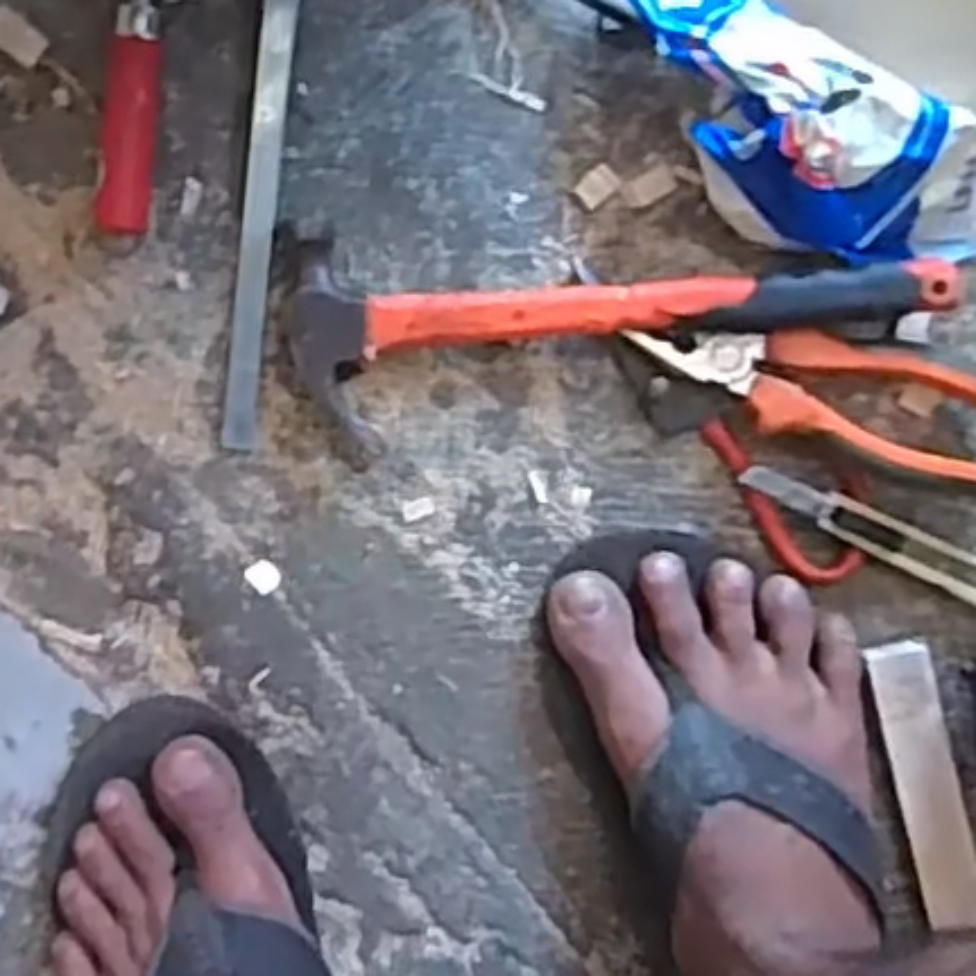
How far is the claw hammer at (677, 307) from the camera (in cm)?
54.9
